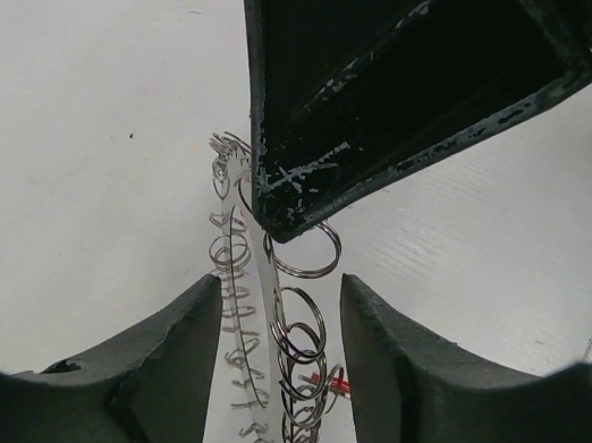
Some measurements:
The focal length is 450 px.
- Need depth of point column 272, row 87 from the camera. I need it in centimetres. Reply in plain English.
- The camera sees point column 272, row 87 at a depth of 10.1 cm.
- how far apart point column 138, row 101 and point column 517, row 287
I need it in centimetres. Reply in plain English.
- A string stretched from point column 138, row 101 to point column 517, row 287 would measure 34.7 cm.
- Estimate the true distance between point column 213, row 391 and point column 339, row 138. I need it in centimetres. Reply in plain English.
- The distance of point column 213, row 391 from point column 339, row 138 is about 25.6 cm.
- Which is more close to camera, point column 517, row 287 or point column 138, row 101? Reply in plain English.
- In this photo, of point column 517, row 287 and point column 138, row 101, the one closer to the camera is point column 517, row 287.
- I'd like the distance from the camera to point column 213, row 391. I need it in centimetres. Reply in plain English.
- The z-distance from the camera to point column 213, row 391 is 30.7 cm.
- Is the distance from the camera to point column 339, row 138 smaller than the distance from the camera to point column 169, row 254?
- yep
- Looking at this photo, what's the depth of point column 544, row 365 in centimetres? Reply in plain English.
- The depth of point column 544, row 365 is 29.3 cm.
- What's the length of the vector from point column 169, row 254 to point column 272, row 87 in centimetres? Reply in plain English.
- Point column 272, row 87 lies at a distance from point column 169, row 254 of about 26.8 cm.
